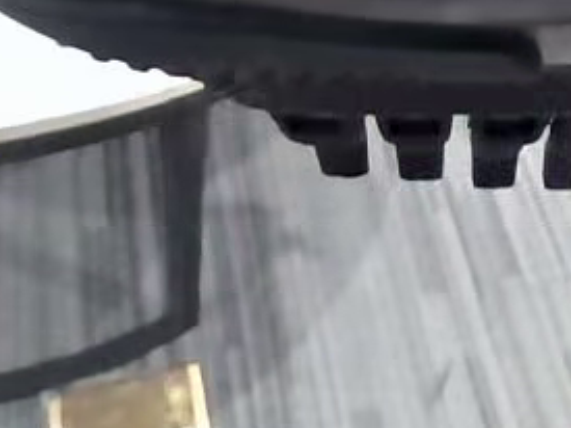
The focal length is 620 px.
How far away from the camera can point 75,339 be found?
645 millimetres

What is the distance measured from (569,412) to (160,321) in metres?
0.44

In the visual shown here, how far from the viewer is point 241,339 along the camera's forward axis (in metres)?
0.65

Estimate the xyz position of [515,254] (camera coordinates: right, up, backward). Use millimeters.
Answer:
(273, -50, -706)

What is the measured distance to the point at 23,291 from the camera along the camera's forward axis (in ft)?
2.17

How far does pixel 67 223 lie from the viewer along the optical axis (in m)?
0.69

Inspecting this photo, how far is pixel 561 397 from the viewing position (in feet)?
2.08

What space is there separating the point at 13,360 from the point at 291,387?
0.24m

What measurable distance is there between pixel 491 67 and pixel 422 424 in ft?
2.01

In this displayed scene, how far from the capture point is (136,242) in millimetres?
686

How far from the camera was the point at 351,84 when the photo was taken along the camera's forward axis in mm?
80

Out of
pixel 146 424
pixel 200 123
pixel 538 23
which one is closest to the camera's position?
pixel 538 23

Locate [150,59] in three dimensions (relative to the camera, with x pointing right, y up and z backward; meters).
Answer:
(-0.013, 0.016, -0.070)

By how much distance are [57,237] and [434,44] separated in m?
0.67

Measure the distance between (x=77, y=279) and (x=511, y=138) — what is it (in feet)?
2.00

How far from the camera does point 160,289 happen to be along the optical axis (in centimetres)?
66.6

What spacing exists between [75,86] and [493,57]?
274 mm

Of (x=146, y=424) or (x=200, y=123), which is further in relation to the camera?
(x=146, y=424)

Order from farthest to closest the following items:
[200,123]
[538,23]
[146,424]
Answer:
[146,424] > [200,123] > [538,23]

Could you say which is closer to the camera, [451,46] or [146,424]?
[451,46]

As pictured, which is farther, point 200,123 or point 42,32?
point 200,123

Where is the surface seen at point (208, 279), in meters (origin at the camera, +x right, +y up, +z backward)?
(-0.073, -0.067, -0.670)

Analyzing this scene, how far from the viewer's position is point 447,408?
624 millimetres
